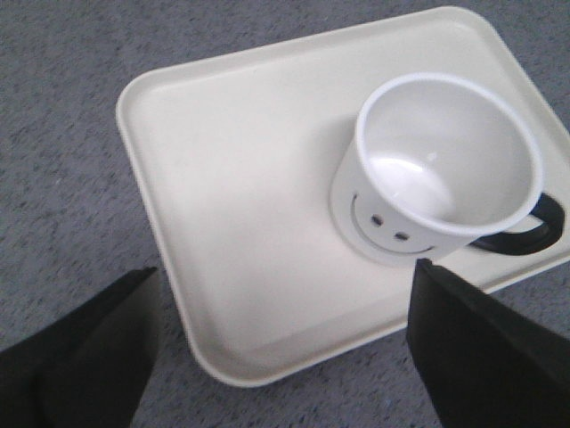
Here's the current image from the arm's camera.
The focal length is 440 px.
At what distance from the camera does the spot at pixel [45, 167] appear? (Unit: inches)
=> 11.0 in
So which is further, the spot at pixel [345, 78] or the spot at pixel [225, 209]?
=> the spot at pixel [345, 78]
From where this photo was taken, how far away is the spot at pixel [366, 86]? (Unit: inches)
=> 13.0 in
